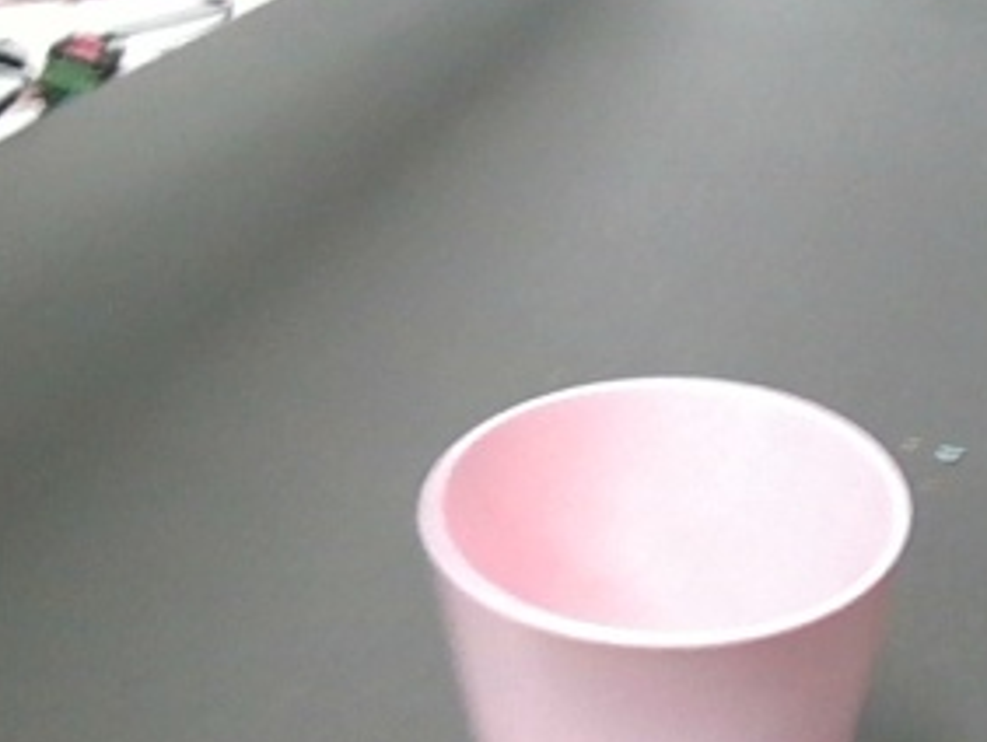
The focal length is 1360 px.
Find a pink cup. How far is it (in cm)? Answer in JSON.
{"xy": [659, 551], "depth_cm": 25.2}
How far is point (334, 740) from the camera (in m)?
0.283
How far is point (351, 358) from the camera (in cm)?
43.4
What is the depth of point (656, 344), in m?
0.440
